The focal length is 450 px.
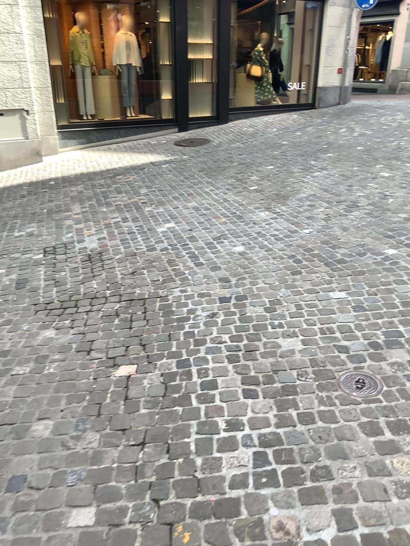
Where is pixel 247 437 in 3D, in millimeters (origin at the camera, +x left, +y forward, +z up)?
(-188, 1958, -735)

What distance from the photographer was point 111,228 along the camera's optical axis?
482cm

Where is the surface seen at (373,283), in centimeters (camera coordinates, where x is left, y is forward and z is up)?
(-118, 316, -12)

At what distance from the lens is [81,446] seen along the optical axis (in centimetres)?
198

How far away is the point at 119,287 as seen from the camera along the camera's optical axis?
11.5 ft

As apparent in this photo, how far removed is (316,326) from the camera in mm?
2732

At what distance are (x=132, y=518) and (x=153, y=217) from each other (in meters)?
3.67

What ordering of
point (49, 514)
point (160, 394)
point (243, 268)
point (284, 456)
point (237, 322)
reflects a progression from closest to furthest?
point (49, 514), point (284, 456), point (160, 394), point (237, 322), point (243, 268)

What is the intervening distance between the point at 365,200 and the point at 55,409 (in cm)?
384

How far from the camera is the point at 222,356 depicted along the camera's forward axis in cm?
255

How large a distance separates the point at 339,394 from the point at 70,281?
7.81ft

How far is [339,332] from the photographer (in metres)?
2.65

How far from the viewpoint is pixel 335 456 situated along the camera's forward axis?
1.81 m

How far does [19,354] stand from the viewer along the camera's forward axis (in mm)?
2750

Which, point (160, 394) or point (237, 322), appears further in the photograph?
point (237, 322)

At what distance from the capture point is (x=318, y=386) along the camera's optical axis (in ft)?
7.30

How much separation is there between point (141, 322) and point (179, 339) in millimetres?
365

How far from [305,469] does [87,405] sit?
3.54 ft

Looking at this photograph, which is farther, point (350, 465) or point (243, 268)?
point (243, 268)

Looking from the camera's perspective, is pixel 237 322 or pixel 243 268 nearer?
pixel 237 322

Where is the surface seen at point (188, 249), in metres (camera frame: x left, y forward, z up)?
(0.15, 4.08, 0.16)

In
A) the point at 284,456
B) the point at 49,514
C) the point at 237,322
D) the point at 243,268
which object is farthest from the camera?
the point at 243,268

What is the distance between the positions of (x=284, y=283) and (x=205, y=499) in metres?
1.87
